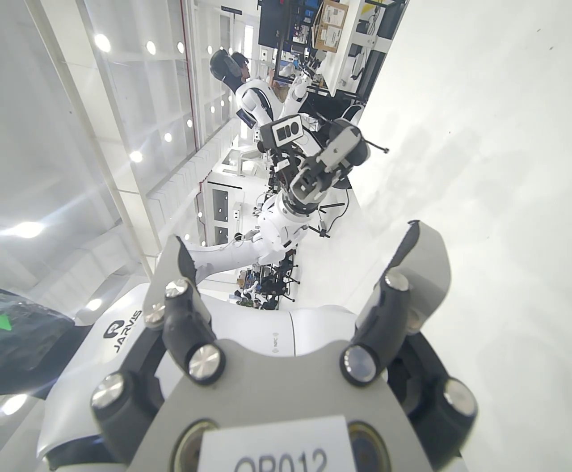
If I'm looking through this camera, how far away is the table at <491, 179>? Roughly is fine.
19cm.
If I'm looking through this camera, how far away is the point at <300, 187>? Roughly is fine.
28cm.
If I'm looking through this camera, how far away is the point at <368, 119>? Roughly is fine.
49cm.
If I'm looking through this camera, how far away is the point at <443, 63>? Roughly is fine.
28cm.
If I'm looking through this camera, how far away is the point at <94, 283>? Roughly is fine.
385cm.
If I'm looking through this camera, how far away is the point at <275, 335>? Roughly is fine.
43cm.
